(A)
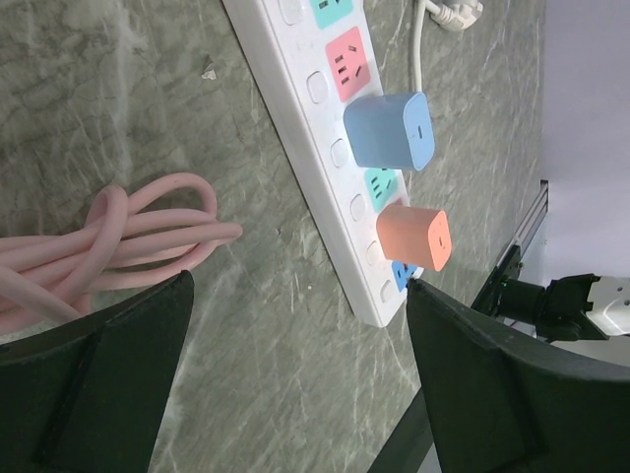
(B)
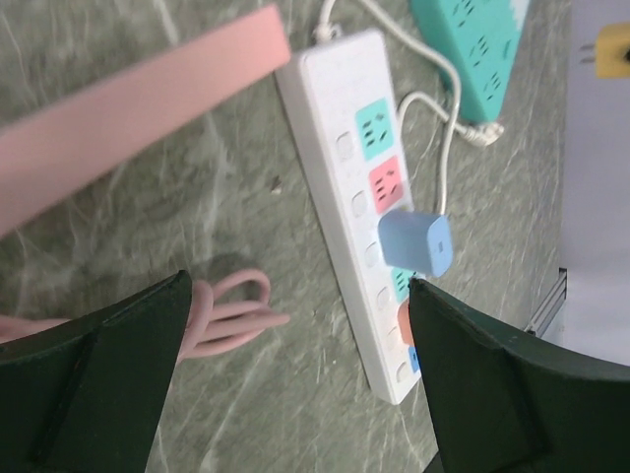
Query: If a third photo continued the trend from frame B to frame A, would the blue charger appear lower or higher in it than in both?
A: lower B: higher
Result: B
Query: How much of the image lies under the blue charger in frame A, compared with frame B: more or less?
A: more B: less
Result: A
